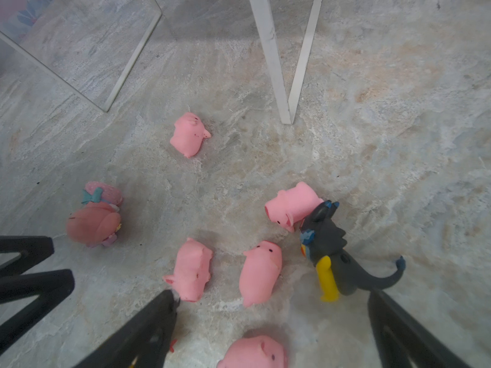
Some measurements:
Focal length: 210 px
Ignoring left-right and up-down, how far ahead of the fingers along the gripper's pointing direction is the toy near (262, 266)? Approximately 56 millimeters.
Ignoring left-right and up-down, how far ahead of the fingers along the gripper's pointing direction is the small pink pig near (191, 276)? Approximately 58 millimeters.
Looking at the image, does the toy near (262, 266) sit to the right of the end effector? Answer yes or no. no
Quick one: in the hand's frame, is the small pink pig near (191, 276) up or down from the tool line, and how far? 52 millimeters down.
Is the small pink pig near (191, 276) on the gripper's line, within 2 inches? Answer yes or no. no
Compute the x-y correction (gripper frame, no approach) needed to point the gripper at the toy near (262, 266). 11 millimeters left and 39 millimeters down.
